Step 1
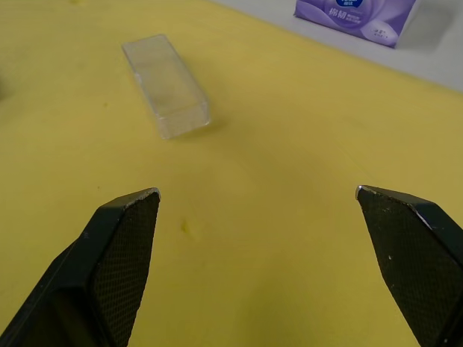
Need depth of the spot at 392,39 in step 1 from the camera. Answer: 31.5 centimetres
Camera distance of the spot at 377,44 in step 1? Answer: 31.4 centimetres
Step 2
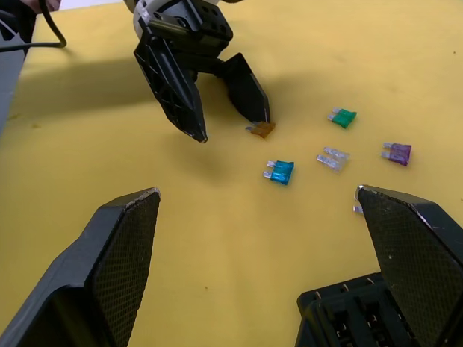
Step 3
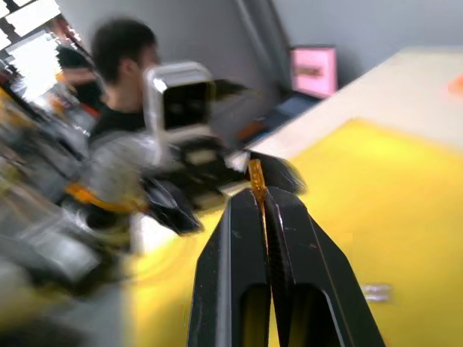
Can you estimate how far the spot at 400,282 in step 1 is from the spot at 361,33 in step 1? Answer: 32.4 centimetres
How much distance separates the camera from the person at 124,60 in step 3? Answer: 81.5 centimetres
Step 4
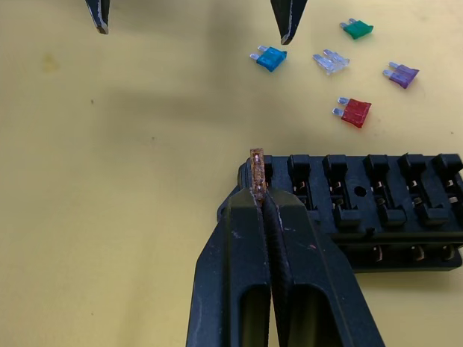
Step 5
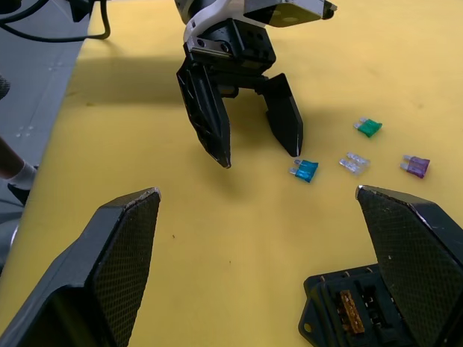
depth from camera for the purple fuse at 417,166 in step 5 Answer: 22.6 centimetres
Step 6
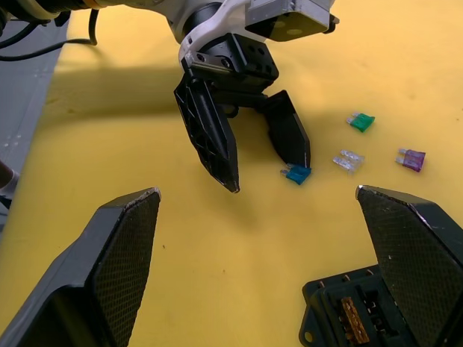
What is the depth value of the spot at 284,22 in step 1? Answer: 34.8 centimetres
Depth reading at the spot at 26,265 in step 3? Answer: 31.0 centimetres
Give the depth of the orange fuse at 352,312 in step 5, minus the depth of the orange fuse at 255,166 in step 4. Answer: 2.8 centimetres
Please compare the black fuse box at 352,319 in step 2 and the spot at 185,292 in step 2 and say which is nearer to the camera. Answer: the black fuse box at 352,319 in step 2
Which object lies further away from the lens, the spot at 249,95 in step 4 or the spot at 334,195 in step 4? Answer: the spot at 249,95 in step 4
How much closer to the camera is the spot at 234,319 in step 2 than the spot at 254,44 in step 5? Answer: 7.7 centimetres
